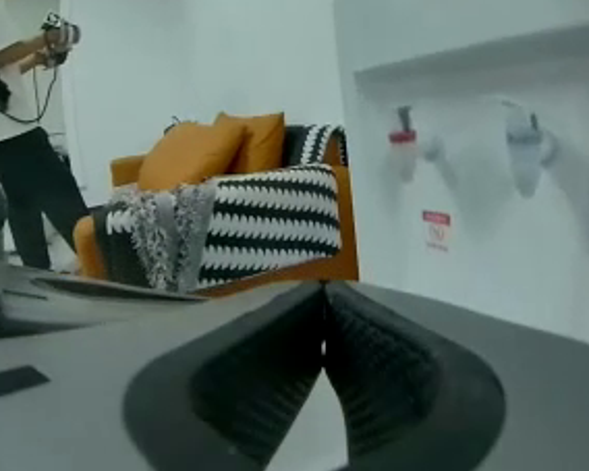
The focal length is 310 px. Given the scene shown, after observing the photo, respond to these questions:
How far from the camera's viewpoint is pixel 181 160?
103.3 cm

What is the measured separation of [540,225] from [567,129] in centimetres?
8.3

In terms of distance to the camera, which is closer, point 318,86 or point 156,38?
point 318,86

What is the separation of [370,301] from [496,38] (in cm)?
20.3

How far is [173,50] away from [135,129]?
2.555ft

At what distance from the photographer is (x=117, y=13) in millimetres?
2131

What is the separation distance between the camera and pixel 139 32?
2.259m

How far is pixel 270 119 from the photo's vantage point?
0.931 meters

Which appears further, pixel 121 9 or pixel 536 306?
pixel 121 9

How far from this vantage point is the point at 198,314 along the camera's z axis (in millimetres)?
91

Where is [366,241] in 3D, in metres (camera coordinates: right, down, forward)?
(0.085, 0.009, 0.381)

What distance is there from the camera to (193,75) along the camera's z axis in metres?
2.039

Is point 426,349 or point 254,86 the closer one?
point 426,349

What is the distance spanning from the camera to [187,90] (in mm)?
2272

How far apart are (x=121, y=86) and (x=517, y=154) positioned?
299.4cm

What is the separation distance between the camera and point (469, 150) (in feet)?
0.827

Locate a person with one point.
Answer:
[7,100]

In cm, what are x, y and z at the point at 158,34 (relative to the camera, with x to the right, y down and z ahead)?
(-128.3, -169.3, 232.4)
